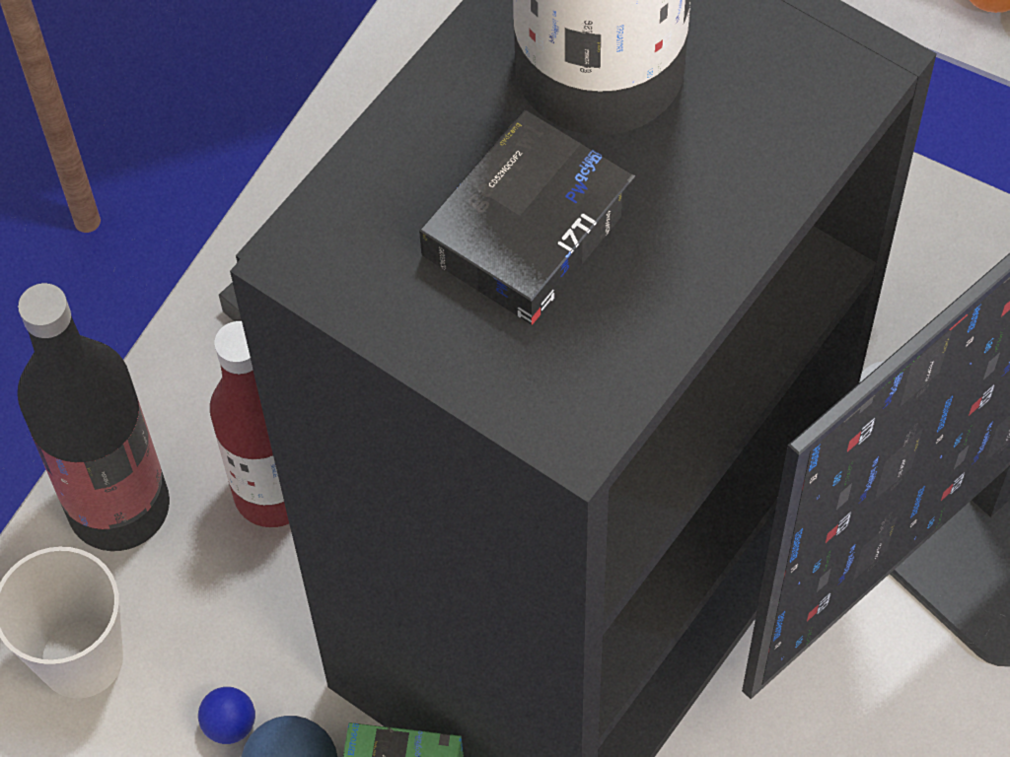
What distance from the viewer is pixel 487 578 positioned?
4.421 feet

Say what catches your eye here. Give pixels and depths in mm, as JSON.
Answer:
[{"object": "ball", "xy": [226, 715], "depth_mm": 1706}, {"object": "cup", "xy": [63, 620], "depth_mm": 1769}]

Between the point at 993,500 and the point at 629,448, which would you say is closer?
the point at 629,448

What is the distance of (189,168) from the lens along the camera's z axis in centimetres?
268.8

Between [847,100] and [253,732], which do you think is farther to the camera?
[253,732]

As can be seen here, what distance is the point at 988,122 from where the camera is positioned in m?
2.696

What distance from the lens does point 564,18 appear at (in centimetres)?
118.2

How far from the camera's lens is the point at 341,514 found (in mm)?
1423

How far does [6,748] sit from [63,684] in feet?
0.226

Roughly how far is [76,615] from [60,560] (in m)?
0.076

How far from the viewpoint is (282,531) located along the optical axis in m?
1.811

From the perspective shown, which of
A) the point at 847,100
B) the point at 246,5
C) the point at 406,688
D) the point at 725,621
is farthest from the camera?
the point at 246,5

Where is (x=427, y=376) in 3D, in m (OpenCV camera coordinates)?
(-0.037, -0.001, 1.202)

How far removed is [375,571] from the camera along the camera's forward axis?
4.815 ft

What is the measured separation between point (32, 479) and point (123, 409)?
2.959 feet

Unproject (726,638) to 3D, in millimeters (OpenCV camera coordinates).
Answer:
(156, 183, 1747)

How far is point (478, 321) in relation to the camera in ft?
3.988

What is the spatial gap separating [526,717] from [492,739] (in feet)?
0.303
